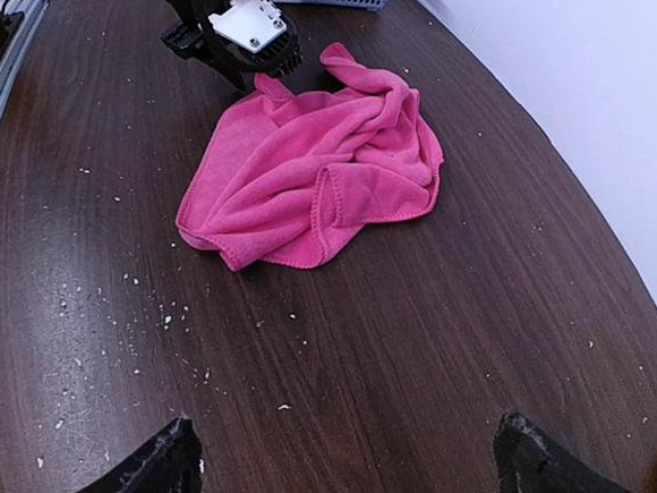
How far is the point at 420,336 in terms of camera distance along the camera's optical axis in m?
0.287

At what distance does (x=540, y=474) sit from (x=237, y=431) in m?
0.206

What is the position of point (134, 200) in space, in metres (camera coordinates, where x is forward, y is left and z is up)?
(0.299, 0.166, 0.039)

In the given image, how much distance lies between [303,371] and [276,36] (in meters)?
0.258

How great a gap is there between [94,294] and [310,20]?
0.482 meters

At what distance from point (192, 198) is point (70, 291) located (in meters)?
0.127

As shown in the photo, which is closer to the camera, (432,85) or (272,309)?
(272,309)

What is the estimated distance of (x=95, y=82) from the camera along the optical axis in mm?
367

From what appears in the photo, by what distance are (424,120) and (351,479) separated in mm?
380

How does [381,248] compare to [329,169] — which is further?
[381,248]

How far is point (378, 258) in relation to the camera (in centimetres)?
31.6

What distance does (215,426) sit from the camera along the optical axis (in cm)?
22.6

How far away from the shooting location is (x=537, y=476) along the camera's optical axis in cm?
6.7

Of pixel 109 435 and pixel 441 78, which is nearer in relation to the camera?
pixel 109 435

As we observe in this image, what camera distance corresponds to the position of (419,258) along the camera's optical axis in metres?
0.325

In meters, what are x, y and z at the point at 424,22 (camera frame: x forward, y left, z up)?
(0.597, -0.170, 0.404)

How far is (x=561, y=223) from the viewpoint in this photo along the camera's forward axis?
15.30 inches

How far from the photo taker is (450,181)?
0.382 m

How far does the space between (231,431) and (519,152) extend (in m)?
0.446

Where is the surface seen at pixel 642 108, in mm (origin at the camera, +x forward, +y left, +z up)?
(330, -375, 164)

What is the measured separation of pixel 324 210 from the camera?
11.92 inches

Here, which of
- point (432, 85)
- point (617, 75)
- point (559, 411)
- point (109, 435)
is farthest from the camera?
point (432, 85)

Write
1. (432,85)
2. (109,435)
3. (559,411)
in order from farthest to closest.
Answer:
(432,85)
(559,411)
(109,435)
